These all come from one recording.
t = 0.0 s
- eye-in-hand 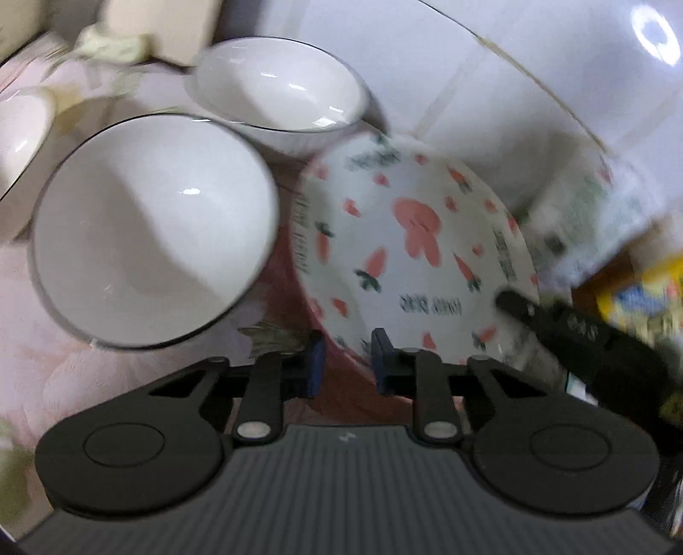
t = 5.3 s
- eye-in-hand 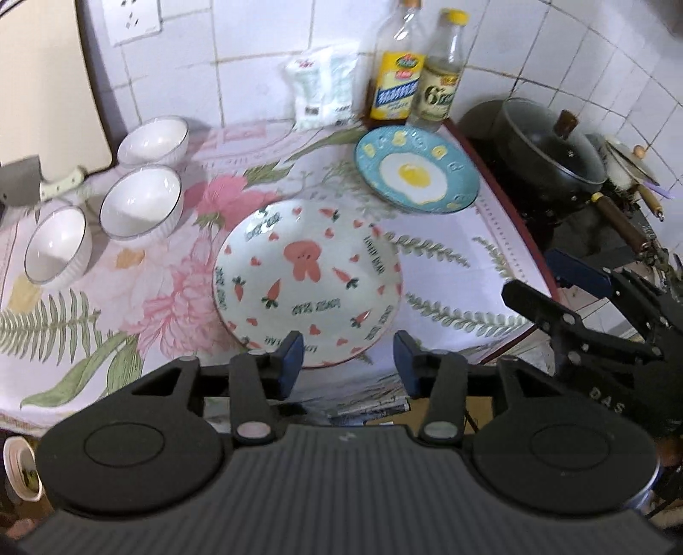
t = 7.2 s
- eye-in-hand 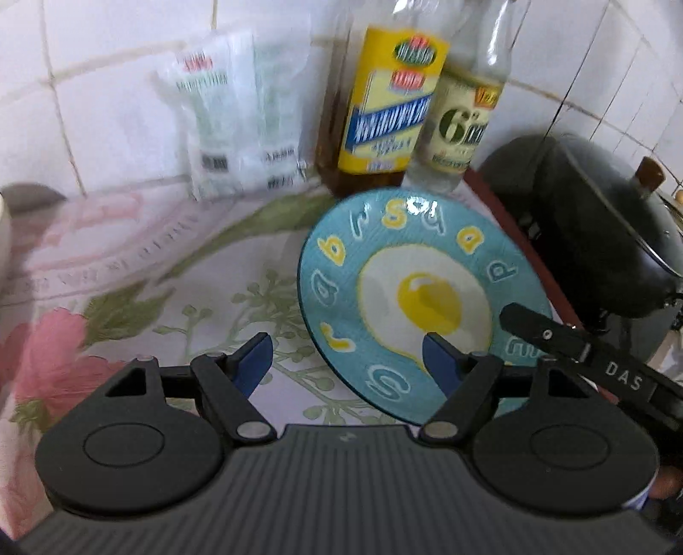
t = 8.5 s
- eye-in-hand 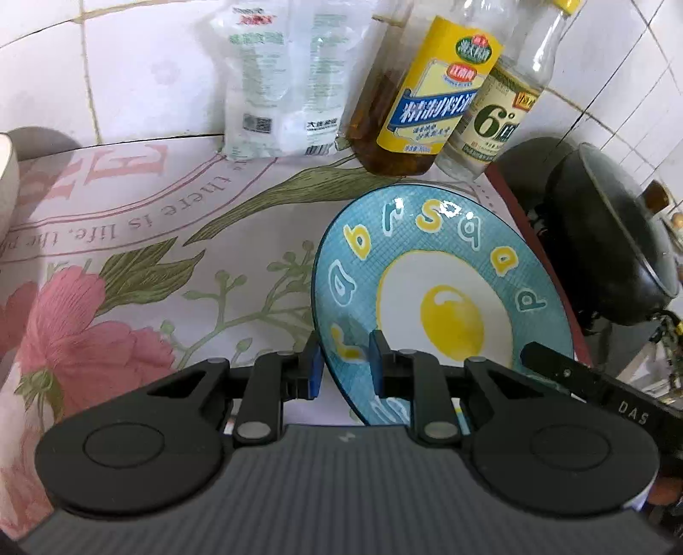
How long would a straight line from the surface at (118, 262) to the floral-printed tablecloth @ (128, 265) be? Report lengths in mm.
9
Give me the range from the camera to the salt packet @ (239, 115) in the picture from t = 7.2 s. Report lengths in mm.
214
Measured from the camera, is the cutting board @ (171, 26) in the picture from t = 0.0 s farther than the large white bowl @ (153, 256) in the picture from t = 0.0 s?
Yes
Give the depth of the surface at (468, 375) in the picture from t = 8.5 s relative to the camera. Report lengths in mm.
88
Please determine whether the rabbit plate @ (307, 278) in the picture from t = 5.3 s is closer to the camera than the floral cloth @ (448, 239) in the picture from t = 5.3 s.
Yes
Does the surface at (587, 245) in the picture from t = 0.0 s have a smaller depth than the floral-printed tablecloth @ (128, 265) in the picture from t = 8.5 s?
No
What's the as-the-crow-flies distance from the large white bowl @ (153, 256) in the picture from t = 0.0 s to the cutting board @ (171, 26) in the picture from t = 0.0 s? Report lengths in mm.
215
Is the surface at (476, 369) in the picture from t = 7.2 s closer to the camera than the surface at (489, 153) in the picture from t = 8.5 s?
Yes
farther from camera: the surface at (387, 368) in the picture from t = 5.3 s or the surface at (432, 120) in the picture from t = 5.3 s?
surface at (432, 120) in the picture from t = 5.3 s
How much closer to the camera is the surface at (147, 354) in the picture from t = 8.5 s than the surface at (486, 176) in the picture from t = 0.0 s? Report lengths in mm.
131
